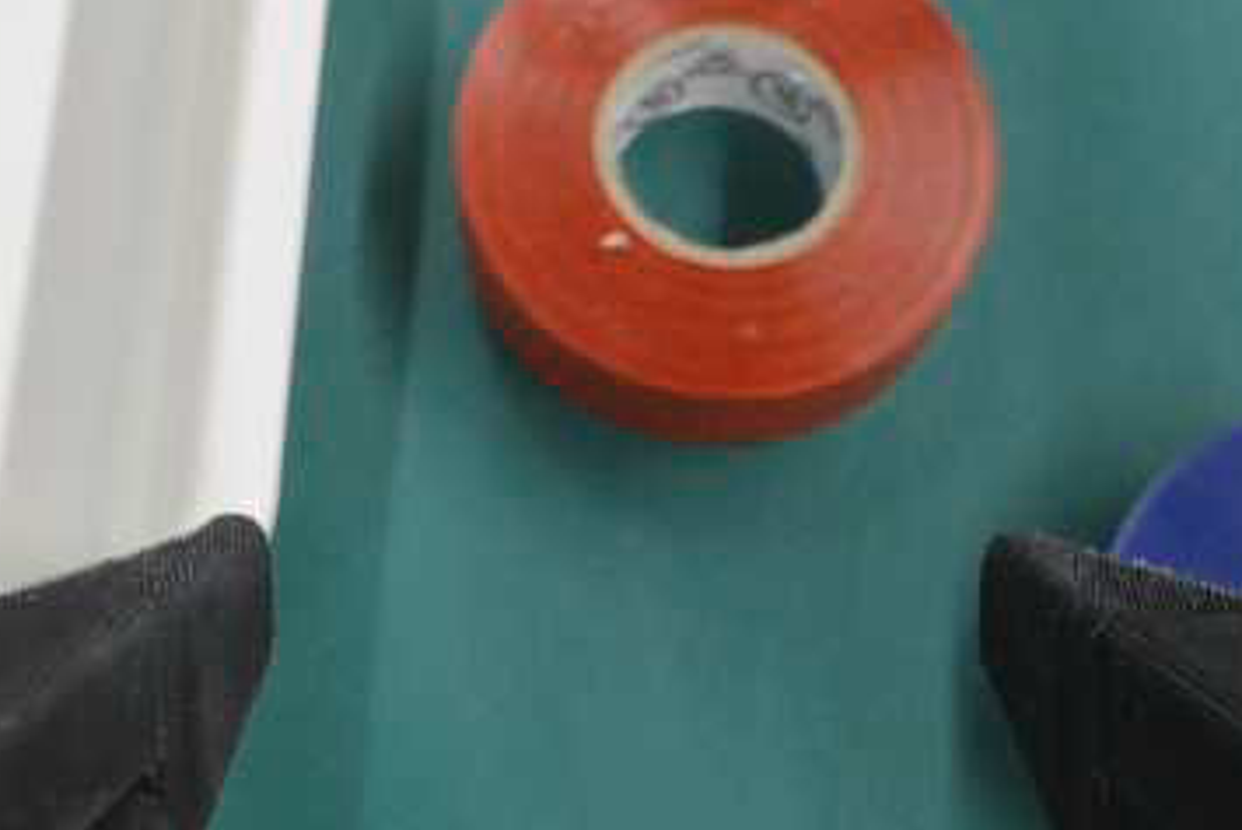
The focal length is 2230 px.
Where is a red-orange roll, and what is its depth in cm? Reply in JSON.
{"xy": [743, 8], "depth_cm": 31.1}
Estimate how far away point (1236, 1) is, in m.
0.338
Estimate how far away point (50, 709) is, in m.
0.121
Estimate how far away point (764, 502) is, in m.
0.308
